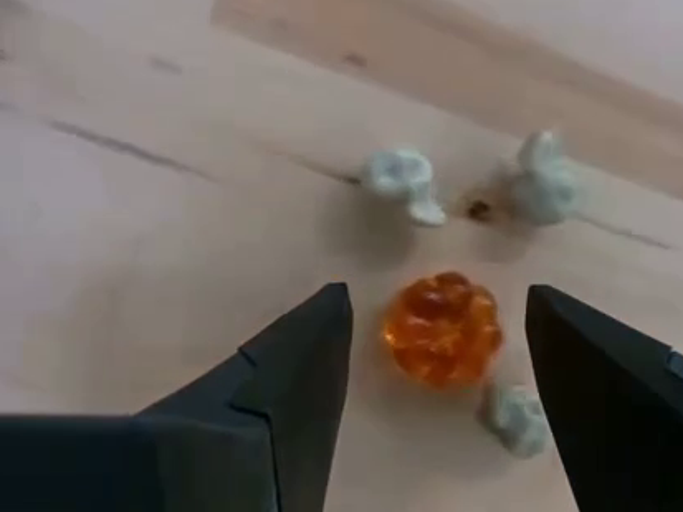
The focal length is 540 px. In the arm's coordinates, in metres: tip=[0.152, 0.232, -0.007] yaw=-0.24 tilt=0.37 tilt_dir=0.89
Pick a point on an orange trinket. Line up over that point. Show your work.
Orange trinket: at (442, 327)
Going straight down, the gripper lands at: (446, 312)
Gap right in the image ≈ -0.003 m
Gap up in the image ≈ -0.002 m
Image right, in the arm's axes = (cos(yaw), sin(yaw)) = (cos(-0.24), sin(-0.24)) = (0.971, -0.238)
Image up, in the arm's axes = (-sin(yaw), cos(yaw)) = (0.238, 0.971)
Move = gap right × image right + gap up × image up = -0.003 × (0.971, -0.238) + (-0.002) × (0.238, 0.971) = (-0.003, -0.001) m
Goal = tip + move = (0.152, 0.232) + (-0.003, -0.001) = (0.149, 0.231) m
Length of the move = √((-0.003)² + (-0.001)²) = 0.003 m
Lined up before moving (within 0.02 m)? 0.003 < 0.02, so yes
